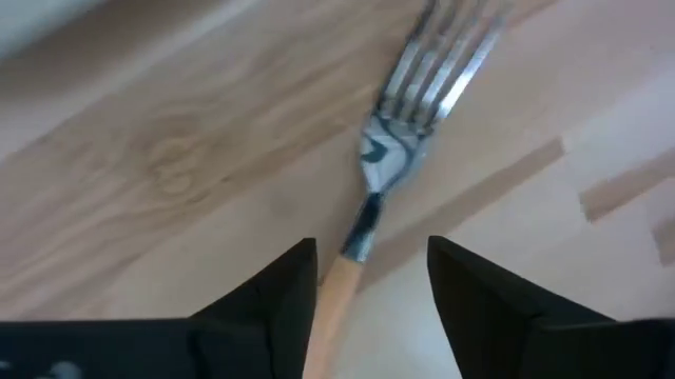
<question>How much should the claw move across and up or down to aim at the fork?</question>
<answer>About 2.5 cm right and 6.5 cm up.</answer>
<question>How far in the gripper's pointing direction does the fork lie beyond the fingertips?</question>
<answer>Looks like 1.9 cm.</answer>
